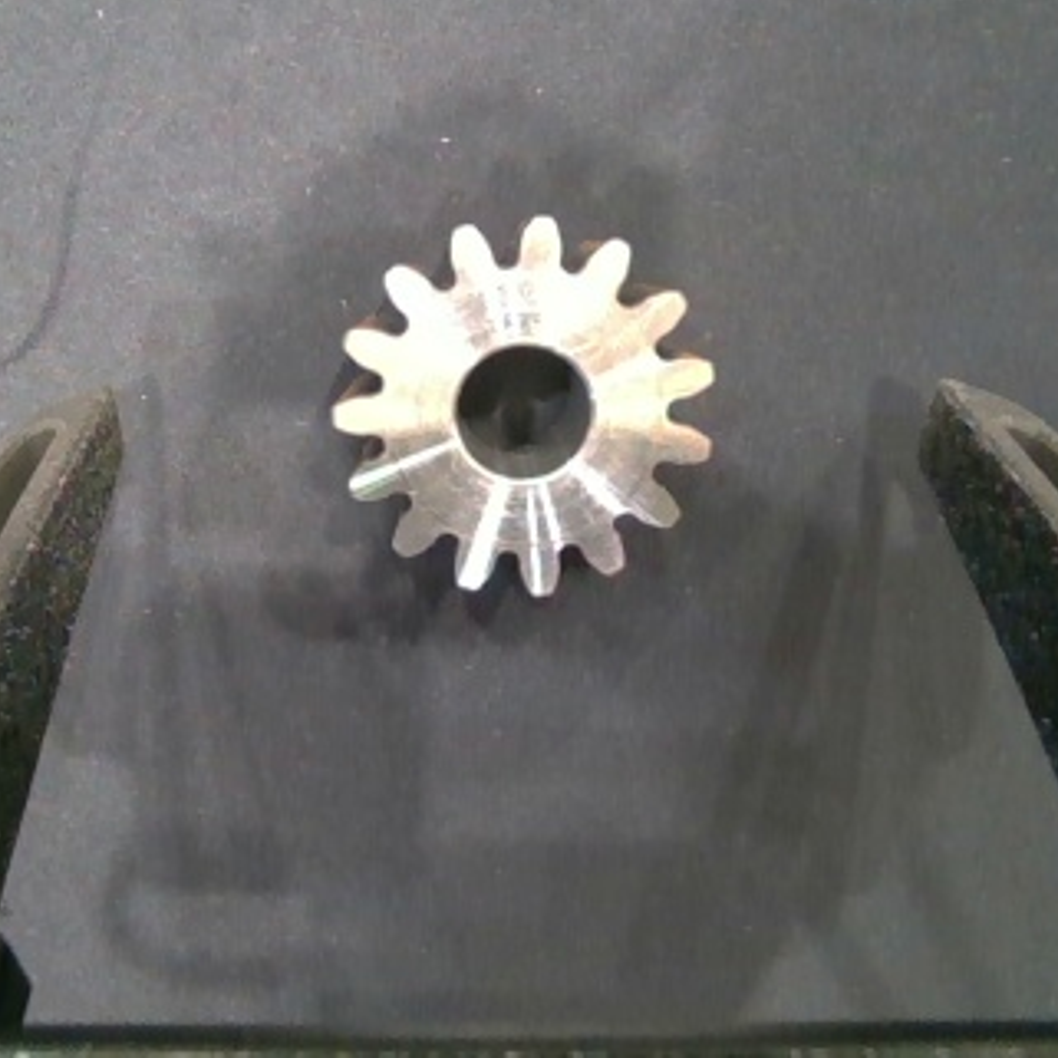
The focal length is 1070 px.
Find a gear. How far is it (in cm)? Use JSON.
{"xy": [522, 426], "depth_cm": 13.9}
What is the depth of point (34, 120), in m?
0.14
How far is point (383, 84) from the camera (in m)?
0.14
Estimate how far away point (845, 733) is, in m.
0.15
